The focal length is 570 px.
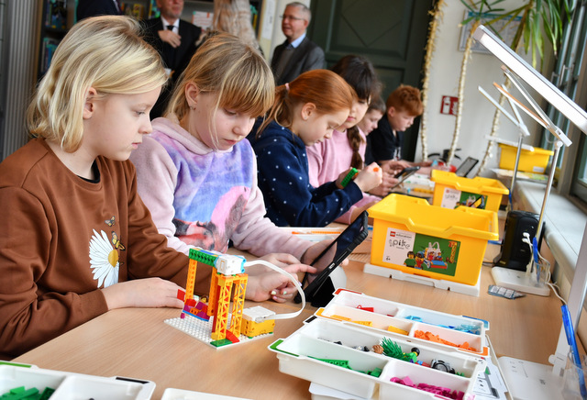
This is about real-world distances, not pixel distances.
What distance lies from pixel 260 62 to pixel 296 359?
908 mm

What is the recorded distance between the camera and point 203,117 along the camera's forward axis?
1.47m

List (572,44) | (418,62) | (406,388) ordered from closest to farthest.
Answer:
1. (406,388)
2. (572,44)
3. (418,62)

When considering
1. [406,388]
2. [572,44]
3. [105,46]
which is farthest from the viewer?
[572,44]

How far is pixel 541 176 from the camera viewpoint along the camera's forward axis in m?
3.35

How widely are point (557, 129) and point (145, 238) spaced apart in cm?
105

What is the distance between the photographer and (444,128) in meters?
4.85

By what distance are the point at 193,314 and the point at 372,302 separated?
0.38m

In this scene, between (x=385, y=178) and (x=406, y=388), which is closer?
(x=406, y=388)

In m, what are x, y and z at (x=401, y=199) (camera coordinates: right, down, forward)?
(0.34, 0.00, 1.84)

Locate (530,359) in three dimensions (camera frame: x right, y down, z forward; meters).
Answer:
(0.44, 0.30, 1.08)

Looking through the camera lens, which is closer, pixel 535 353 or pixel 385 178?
pixel 535 353

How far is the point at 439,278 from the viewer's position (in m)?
1.48

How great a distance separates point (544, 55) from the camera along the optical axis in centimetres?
458

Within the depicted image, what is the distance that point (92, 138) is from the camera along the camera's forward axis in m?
1.09

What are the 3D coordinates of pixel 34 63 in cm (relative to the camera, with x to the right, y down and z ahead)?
(-200, -105, 444)

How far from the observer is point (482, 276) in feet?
5.37

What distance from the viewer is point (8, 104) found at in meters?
4.34

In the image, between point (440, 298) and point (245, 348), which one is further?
point (440, 298)

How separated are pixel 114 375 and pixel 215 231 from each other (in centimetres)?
81

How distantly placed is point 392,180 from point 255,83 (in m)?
1.70

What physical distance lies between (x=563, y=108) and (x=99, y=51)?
0.85m

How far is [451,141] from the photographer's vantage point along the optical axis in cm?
479
